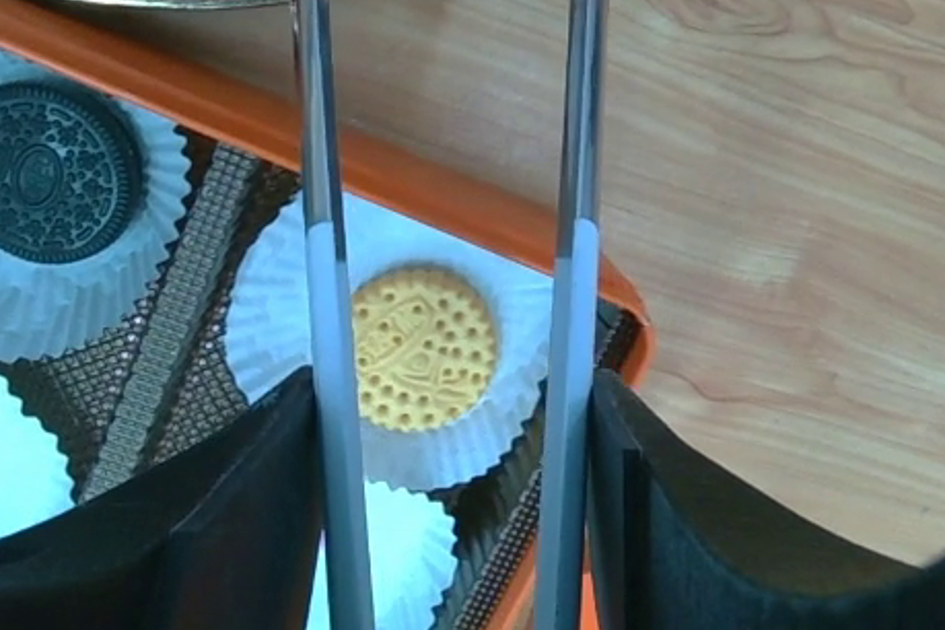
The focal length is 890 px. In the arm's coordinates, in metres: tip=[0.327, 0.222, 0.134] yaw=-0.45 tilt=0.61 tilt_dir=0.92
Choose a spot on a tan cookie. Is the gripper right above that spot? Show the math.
Tan cookie: at (423, 344)
Where the gripper would land: (422, 245)
Offset right in the image ≈ -0.001 m
Offset up in the image ≈ -0.028 m
Image right, in the arm's axes = (cos(yaw), sin(yaw)) = (cos(-0.45), sin(-0.45)) = (0.900, -0.435)
Image up, in the arm's axes = (-sin(yaw), cos(yaw)) = (0.435, 0.900)
Move = offset right * image right + offset up * image up = -0.001 * (0.900, -0.435) + (-0.028) * (0.435, 0.900) = (-0.013, -0.025) m
New position = tip + move = (0.327, 0.222) + (-0.013, -0.025) = (0.314, 0.197) m
Distance to move = sqrt((-0.013)^2 + (-0.025)^2) = 0.028 m
Lined up (within 0.02 m)? 0.028 >= 0.02, so no
